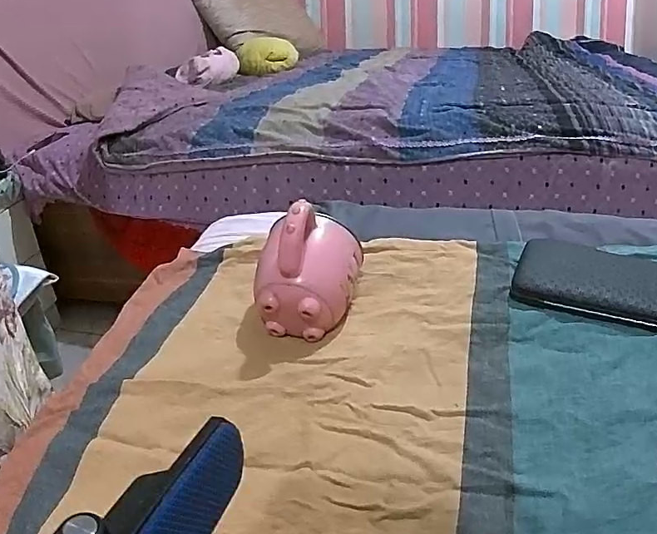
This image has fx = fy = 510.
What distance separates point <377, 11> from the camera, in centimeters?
I'd estimate 263.3 cm.
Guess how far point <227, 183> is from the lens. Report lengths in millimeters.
It's 1068 mm away.
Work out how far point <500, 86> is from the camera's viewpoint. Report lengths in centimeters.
117.9 cm.
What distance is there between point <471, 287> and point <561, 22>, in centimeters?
My estimate is 260.8 cm.
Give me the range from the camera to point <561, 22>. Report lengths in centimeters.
It's about 234.6 cm away.
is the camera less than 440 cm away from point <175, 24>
yes
